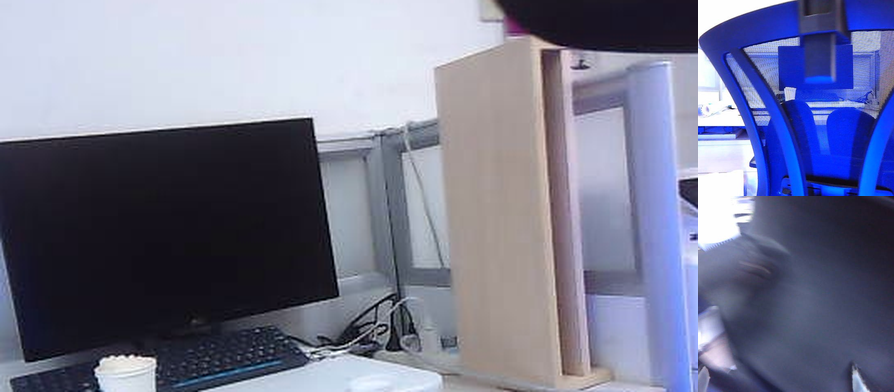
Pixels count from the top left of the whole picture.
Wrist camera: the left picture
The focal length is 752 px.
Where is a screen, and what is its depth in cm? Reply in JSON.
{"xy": [167, 229], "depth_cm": 119.8}
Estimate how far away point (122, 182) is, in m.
1.162
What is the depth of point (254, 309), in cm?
127.9
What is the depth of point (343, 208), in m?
1.477
